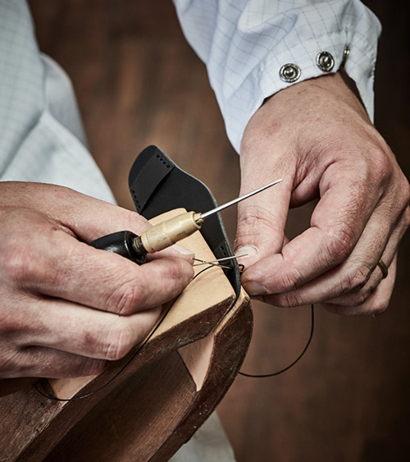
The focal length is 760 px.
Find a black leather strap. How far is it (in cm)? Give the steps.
Position in the image: (175, 194)
Opposite edges: (138, 156), (239, 290)
Size in the image = √((239 - 138)² + (290 - 156)²) = 168 px
Physical size ≈ 12.0 cm
Distance from the camera = focal length · physical size / size in the image = 760 · 12.0 / 168 = 54.3 cm
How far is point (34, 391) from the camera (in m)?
0.497
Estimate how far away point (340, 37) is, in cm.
62.9
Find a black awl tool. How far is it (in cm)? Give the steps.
Position in the image: (161, 232)
Opposite edges: (96, 247), (281, 180)
Size in the image = √((281 - 96)² + (247 - 180)²) = 197 px
Physical size ≈ 11.9 cm
Distance from the camera = focal length · physical size / size in the image = 760 · 11.9 / 197 = 45.9 cm
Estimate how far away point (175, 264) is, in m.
0.478
